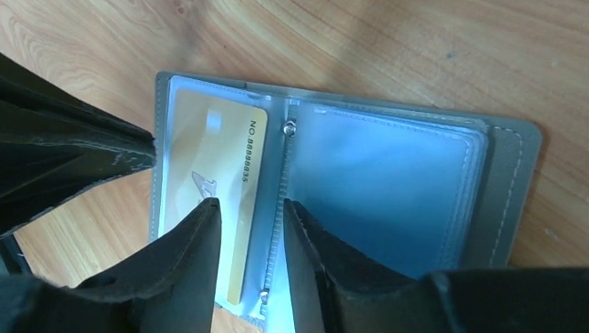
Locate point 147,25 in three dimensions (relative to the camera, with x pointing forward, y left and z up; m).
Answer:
(0.199, 0.078, 0.075)

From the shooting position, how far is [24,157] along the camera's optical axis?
0.436ft

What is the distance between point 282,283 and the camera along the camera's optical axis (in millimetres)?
159

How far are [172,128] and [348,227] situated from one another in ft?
0.306

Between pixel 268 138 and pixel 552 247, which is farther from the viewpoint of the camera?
pixel 268 138

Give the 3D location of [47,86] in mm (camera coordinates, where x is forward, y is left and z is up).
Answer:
(135, 91, 29)

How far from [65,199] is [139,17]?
105 mm

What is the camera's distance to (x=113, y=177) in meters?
0.169

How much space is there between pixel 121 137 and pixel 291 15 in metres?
0.085

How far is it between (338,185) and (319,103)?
30 mm

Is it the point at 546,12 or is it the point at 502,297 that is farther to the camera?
the point at 546,12

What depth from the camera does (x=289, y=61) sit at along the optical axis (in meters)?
0.153

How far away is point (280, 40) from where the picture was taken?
154 mm

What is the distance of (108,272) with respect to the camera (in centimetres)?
7.6

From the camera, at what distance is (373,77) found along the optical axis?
135 mm

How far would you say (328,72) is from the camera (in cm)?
14.4

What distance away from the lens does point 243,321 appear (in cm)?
18.0

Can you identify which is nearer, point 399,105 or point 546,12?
point 546,12

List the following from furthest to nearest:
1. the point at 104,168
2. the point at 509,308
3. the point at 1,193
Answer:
the point at 104,168 → the point at 1,193 → the point at 509,308

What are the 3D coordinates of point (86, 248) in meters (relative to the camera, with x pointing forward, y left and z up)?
(0.258, 0.145, -0.057)

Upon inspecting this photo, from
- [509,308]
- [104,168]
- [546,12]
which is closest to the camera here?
[509,308]

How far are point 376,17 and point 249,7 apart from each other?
5.6cm

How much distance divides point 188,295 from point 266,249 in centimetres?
7.6
